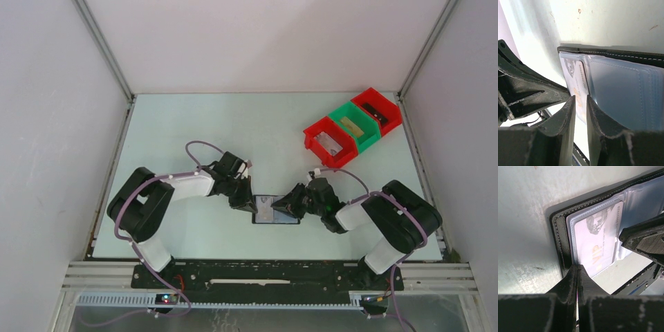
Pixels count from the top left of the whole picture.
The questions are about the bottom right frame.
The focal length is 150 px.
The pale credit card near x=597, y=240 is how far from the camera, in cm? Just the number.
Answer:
14.4
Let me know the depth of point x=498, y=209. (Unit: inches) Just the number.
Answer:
3.3
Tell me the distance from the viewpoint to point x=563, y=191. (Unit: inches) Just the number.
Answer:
4.1
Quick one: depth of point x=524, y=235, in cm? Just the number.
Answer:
10.4
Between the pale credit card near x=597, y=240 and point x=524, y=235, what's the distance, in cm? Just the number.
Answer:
6.9
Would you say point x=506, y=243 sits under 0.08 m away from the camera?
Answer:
no
